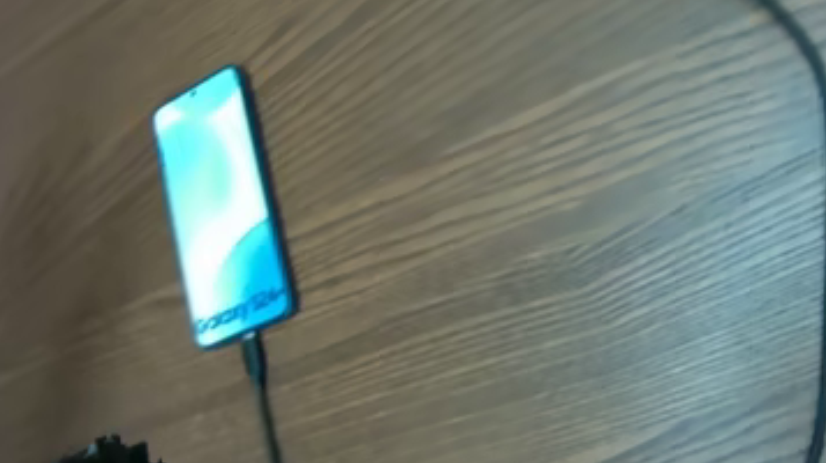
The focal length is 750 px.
### Guess the length of the phone. Measure in metres.
Approximately 0.156m.

### What is the depth value of the phone? Measure in metres.
Approximately 0.450m.

